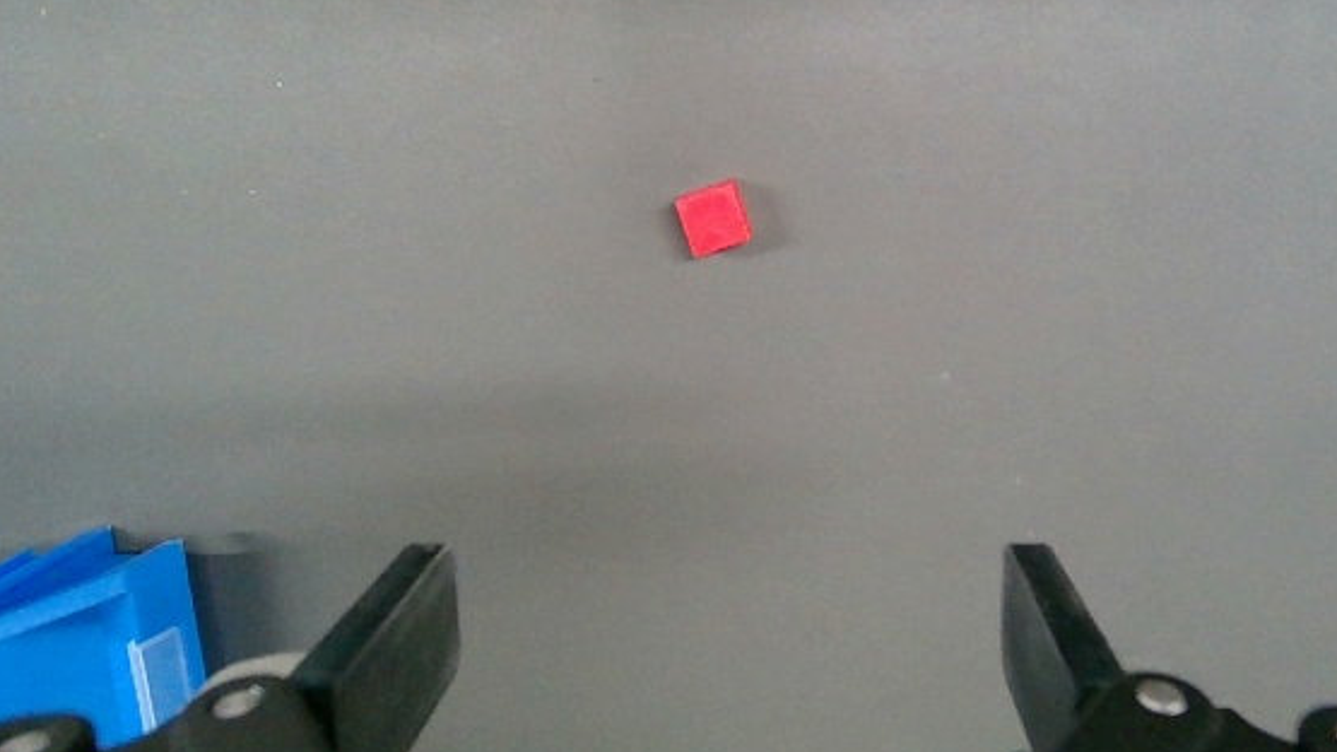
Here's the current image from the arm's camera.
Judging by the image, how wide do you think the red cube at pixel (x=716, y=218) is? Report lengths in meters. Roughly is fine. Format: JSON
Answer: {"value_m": 0.04}
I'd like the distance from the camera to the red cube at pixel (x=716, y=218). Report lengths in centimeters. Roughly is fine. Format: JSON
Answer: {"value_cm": 57}
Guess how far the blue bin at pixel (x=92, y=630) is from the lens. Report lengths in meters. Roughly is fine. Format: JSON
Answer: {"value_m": 0.60}
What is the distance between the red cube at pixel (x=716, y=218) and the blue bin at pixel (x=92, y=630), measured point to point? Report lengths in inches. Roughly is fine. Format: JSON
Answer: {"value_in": 19}
